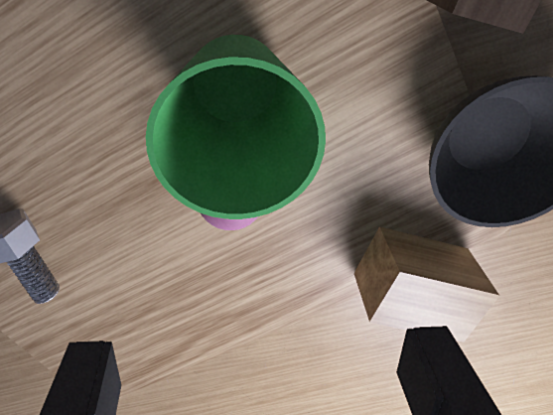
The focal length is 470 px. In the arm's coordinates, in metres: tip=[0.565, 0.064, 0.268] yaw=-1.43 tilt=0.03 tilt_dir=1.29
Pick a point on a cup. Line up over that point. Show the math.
Cup: at (235, 132)
Where the gripper would land: (243, 74)
Error right in the image ≈ -0.005 m
Error up in the image ≈ -0.032 m
Image right, in the arm's axes = (cos(yaw), sin(yaw)) = (cos(-1.43), sin(-1.43)) = (0.140, -0.990)
Image up, in the arm's axes = (-sin(yaw), cos(yaw)) = (0.990, 0.140)
Move = error right × image right + error up × image up = -0.005 × (0.140, -0.990) + (-0.032) × (0.990, 0.140) = (-0.032, 0.000) m
Goal = tip + move = (0.565, 0.064) + (-0.032, 0.000) = (0.533, 0.064) m
Distance to move = √((-0.032)² + 0.000²) = 0.032 m
Lined up to begin with (within 0.02 m)? 0.032 ≥ 0.02, so no
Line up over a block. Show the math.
Block: at (423, 284)
Where the gripper would land: (243, 74)
Error right in the image ≈ 0.110 m
Error up in the image ≈ -0.122 m
Image right, in the arm's axes = (cos(yaw), sin(yaw)) = (cos(-1.43), sin(-1.43)) = (0.140, -0.990)
Image up, in the arm's axes = (-sin(yaw), cos(yaw)) = (0.990, 0.140)
Move = error right × image right + error up × image up = 0.110 × (0.140, -0.990) + (-0.122) × (0.990, 0.140) = (-0.105, -0.126) m
Goal = tip + move = (0.565, 0.064) + (-0.105, -0.126) = (0.460, -0.062) m
Distance to move = √((-0.105)² + (-0.126)²) = 0.164 m
Lined up to begin with (within 0.02 m)? 0.164 ≥ 0.02, so no
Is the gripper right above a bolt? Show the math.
Bolt: at (19, 251)
Where the gripper would land: (243, 74)
Error right in the image ≈ -0.143 m
Error up in the image ≈ -0.105 m
Image right, in the arm's axes = (cos(yaw), sin(yaw)) = (cos(-1.43), sin(-1.43)) = (0.140, -0.990)
Image up, in the arm's axes = (-sin(yaw), cos(yaw)) = (0.990, 0.140)
Move = error right × image right + error up × image up = -0.143 × (0.140, -0.990) + (-0.105) × (0.990, 0.140) = (-0.124, 0.127) m
Goal = tip + move = (0.565, 0.064) + (-0.124, 0.127) = (0.441, 0.191) m
Distance to move = √((-0.124)² + 0.127²) = 0.177 m
Lined up (within 0.02 m)? 0.177 ≥ 0.02, so no
